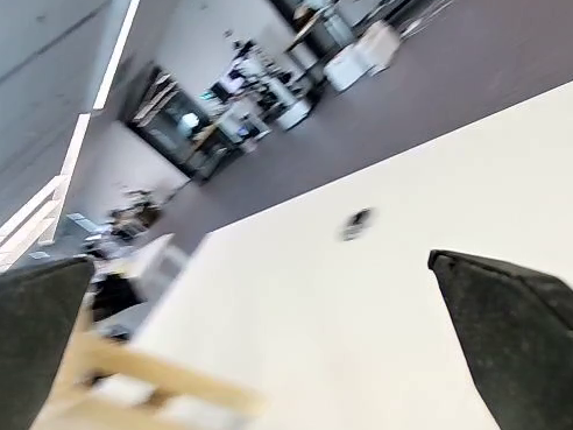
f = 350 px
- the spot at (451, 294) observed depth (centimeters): 9
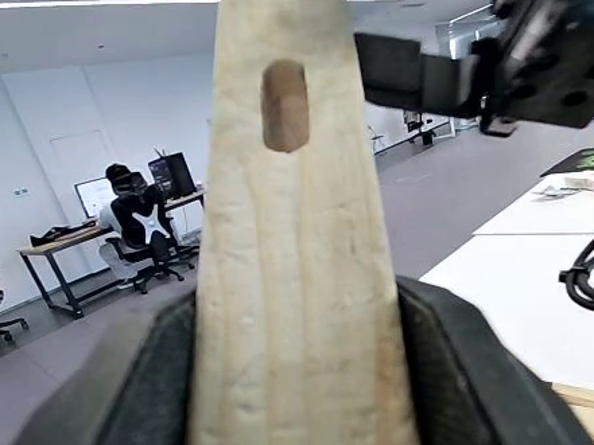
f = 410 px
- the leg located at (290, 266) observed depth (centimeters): 8
